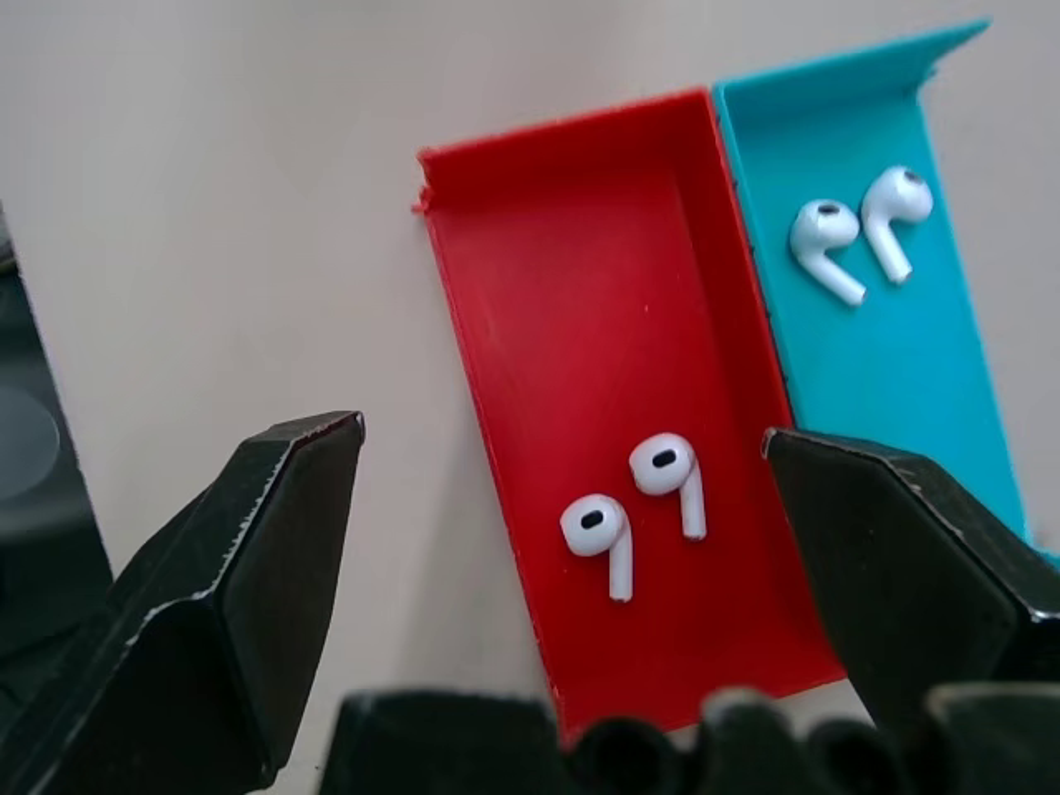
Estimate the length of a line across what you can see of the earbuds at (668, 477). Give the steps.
Actual span: about 2.9 cm
Edge pixels: (652, 438), (693, 539)
Span in pixels = sqrt((693 - 652)^2 + (539 - 438)^2) = 109 px
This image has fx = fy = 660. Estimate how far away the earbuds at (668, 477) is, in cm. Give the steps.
Distance from the camera = focal length * actual span / span in pixels = 660 * 2.9 / 109 = 17.6 cm
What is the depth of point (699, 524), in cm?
17.0
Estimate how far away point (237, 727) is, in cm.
6.3
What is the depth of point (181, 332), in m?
0.166
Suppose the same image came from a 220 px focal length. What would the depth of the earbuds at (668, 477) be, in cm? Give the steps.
Distance from the camera = focal length * actual span / span in pixels = 220 * 2.9 / 109 = 5.9 cm
